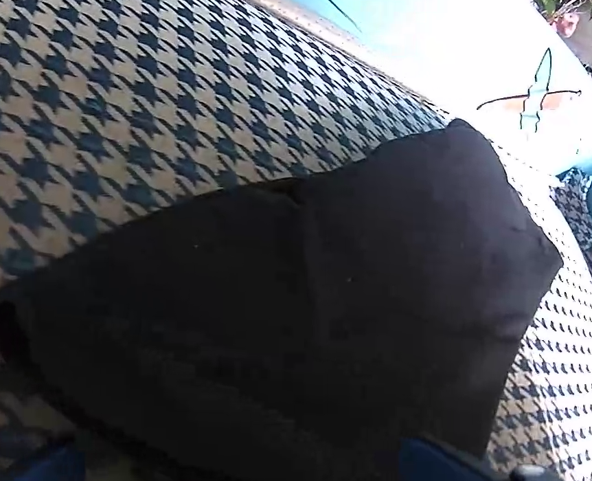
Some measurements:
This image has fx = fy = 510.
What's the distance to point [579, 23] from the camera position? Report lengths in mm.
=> 1561
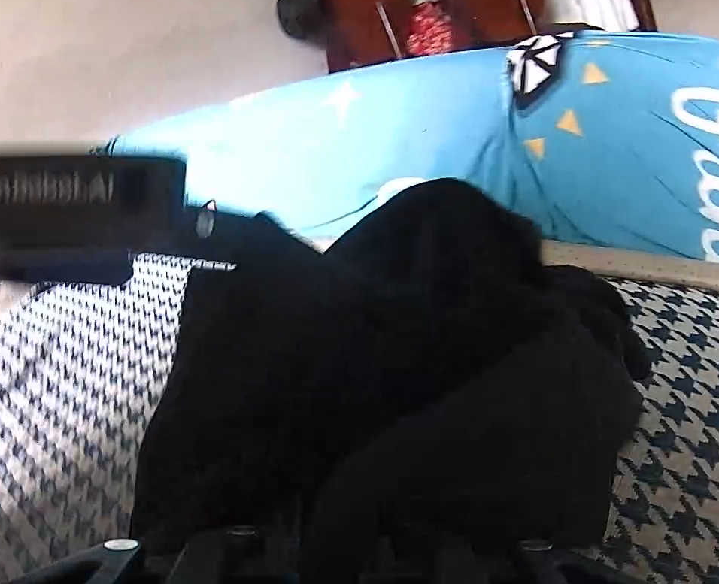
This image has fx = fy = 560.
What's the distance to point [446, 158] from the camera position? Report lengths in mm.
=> 490
